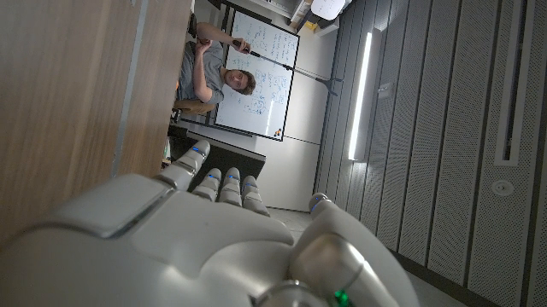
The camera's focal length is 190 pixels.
- From the camera's point of view, is the spot at 439,196 or the spot at 365,177 farther away?
- Farther: the spot at 365,177
- From the camera's point of view, is the spot at 407,44 or the spot at 260,85 farther away?
- Farther: the spot at 260,85
- From the camera, how far is the spot at 303,22 (feet)? Roughly is fine.
- About 8 feet from the camera.
- Not the pixel distance, the real one: how far is the spot at 365,177 from the spot at 439,196 (feet)? Roughly is fine.
- My estimate is 2 feet.
- How far back from the lens is the spot at 298,217 (feet)? Roughly is fine.
- Its depth is about 8 feet.
- How far is the spot at 232,65 from me, looking through this camera (feet)? Roughly is fine.
- Looks like 7 feet.
